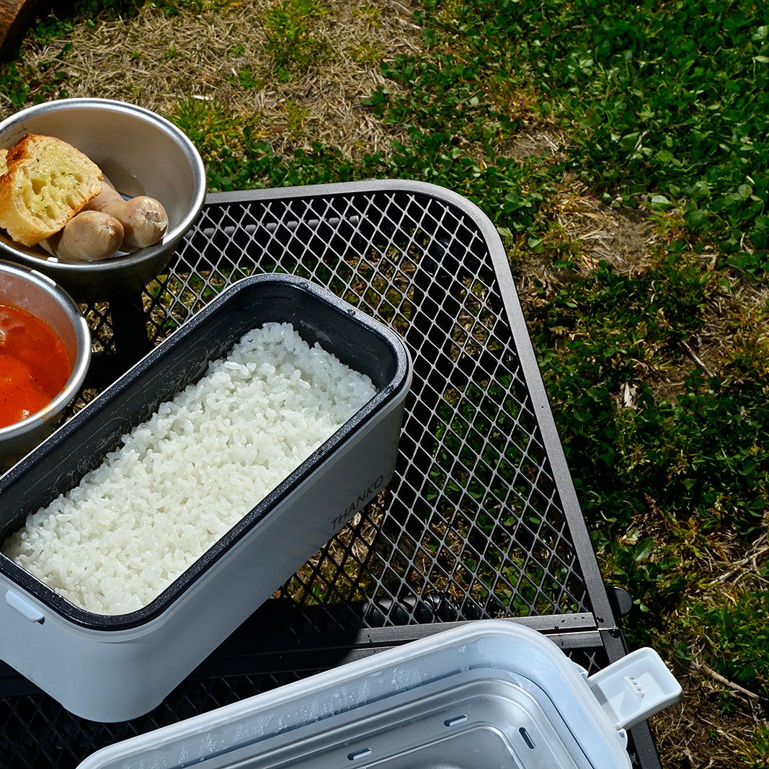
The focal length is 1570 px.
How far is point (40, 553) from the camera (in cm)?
73.4
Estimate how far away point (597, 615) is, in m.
0.791
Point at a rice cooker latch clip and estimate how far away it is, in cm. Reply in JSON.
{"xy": [634, 687], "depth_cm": 65.8}
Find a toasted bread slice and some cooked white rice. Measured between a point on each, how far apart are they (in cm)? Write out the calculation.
Toasted bread slice: pixel (43, 188), depth ≈ 81.2 cm
Cooked white rice: pixel (189, 472), depth ≈ 76.6 cm
Offset in the image plane ≈ 16.3 cm
Depth offset = 81.2 - 76.6 = 4.6 cm
Straight-line distance = √(offset in the image plane² + depth offset²) = √(16.3² + 4.6²) = 16.9 cm
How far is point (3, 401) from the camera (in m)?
0.788
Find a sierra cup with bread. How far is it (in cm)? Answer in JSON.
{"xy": [122, 169], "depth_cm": 88.8}
